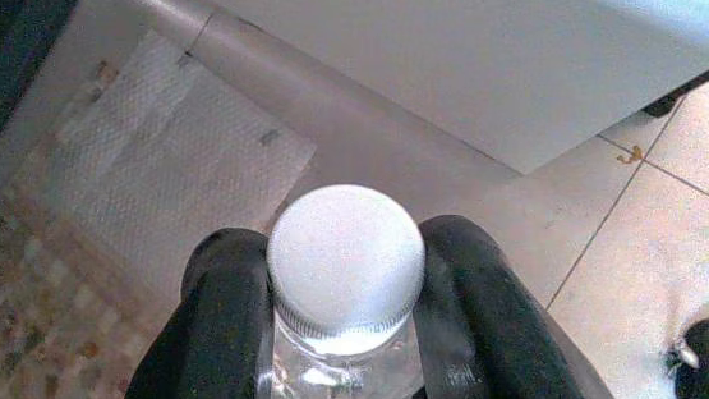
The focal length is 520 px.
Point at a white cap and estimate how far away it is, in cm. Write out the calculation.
Position in the image: (346, 248)
Edges: (346, 186), (346, 353)
Span in pixels = 353 - 186 = 167 px
True span ≈ 2.8 cm
Depth = focal length · true span / span in pixels = 520 · 2.8 / 167 = 8.7 cm
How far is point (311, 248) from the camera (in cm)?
8.6
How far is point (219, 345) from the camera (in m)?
0.06
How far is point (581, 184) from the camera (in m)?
0.64
